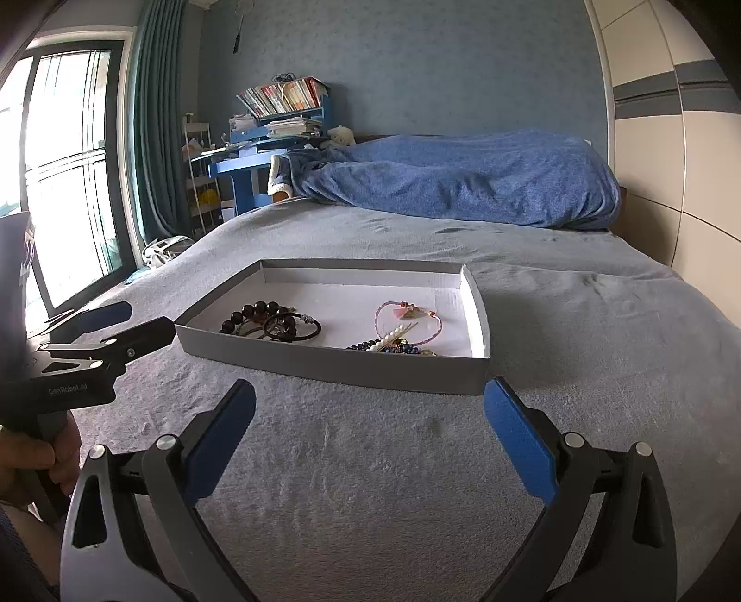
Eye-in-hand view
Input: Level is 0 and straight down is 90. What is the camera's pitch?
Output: ~27°.
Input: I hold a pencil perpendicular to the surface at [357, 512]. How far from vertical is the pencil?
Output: ~0°.
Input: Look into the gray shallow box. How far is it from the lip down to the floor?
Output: ~1.3 inches.
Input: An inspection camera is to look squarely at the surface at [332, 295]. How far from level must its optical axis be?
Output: ~87°.
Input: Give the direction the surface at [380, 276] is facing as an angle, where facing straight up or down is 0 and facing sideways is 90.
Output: ~82°.
